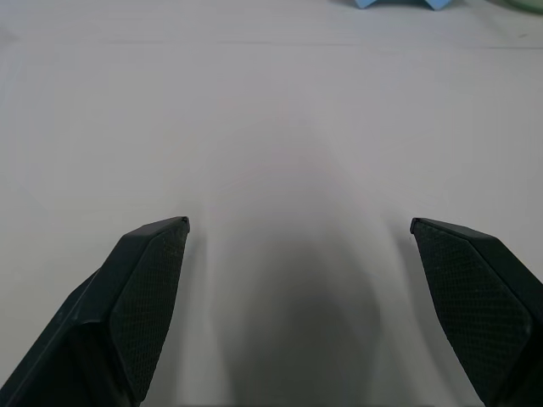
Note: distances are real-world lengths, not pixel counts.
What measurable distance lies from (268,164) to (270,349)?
83mm

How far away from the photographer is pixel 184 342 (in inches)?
3.86

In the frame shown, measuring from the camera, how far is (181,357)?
3.75 inches

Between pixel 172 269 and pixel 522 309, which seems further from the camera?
pixel 172 269

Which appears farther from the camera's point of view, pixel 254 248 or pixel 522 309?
pixel 254 248

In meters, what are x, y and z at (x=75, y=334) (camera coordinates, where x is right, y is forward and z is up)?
(-0.032, 0.055, -0.022)

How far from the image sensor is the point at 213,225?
0.128 meters

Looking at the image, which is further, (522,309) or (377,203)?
(377,203)

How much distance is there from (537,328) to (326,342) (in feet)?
0.183

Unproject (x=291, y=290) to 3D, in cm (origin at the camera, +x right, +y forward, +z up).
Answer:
(0.7, 11.0, -2.8)

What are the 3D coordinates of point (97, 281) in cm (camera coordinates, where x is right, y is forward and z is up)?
(-3.3, 6.3, -1.5)

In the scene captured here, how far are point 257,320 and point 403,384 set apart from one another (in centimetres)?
4.5

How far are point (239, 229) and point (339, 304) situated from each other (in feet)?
0.148

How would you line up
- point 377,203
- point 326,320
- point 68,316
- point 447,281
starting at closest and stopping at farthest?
point 68,316 → point 447,281 → point 326,320 → point 377,203

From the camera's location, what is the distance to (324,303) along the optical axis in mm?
108

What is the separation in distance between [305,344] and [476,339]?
0.153 feet

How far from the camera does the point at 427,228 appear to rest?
92 millimetres

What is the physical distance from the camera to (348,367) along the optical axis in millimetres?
95

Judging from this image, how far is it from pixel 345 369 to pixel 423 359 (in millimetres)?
23

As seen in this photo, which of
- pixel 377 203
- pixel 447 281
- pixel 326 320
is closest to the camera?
pixel 447 281

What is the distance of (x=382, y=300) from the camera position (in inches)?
4.26

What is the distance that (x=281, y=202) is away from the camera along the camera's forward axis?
13.7 centimetres

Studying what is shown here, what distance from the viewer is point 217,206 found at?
0.134 meters
